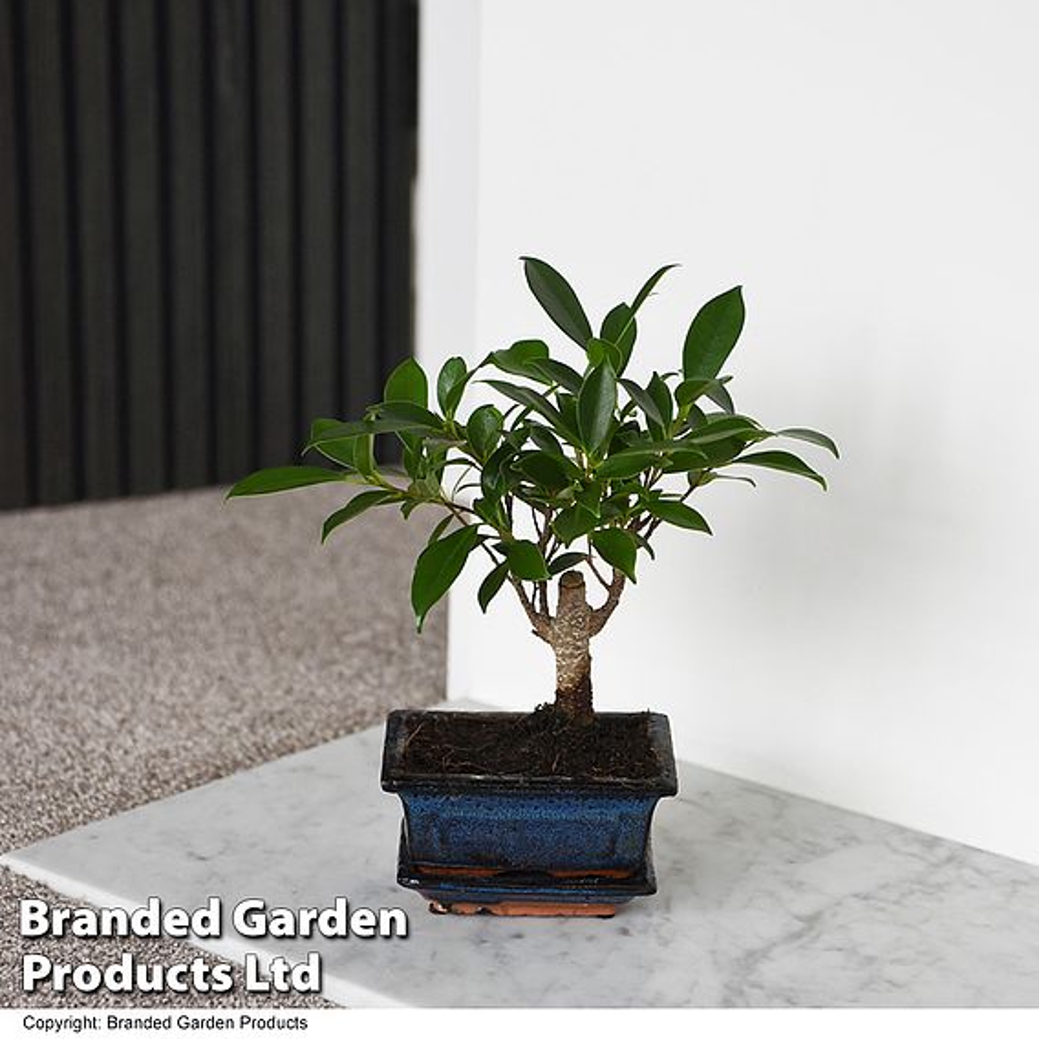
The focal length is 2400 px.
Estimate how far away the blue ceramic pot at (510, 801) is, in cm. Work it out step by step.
Edges: (381, 789), (678, 789)
Actual span ≈ 15.4 cm
Apparent span = 678 - 381 = 297 px
Depth = focal length · actual span / apparent span = 2400 · 15.4 / 297 = 124.4 cm
